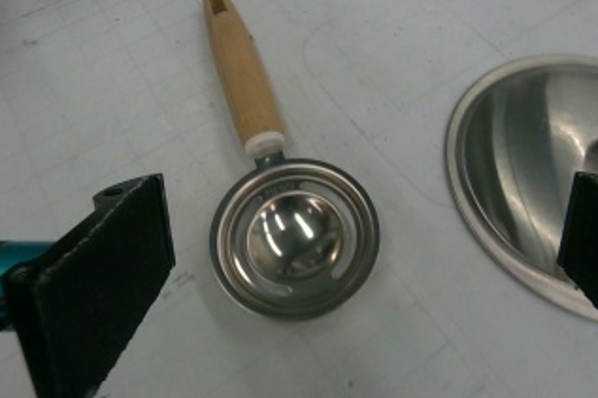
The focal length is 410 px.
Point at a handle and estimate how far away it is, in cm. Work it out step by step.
Location: (238, 65)
Opposite edges: (221, 79), (260, 66)
Span in the image = √((260 − 221)² + (79 − 66)²) = 41 px
Actual span ≈ 2.2 cm
Distance from the camera = focal length × actual span / span in the image = 410 × 2.2 / 41 = 22.0 cm
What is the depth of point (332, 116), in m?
0.221
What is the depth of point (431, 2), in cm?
26.0
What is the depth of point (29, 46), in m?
0.252
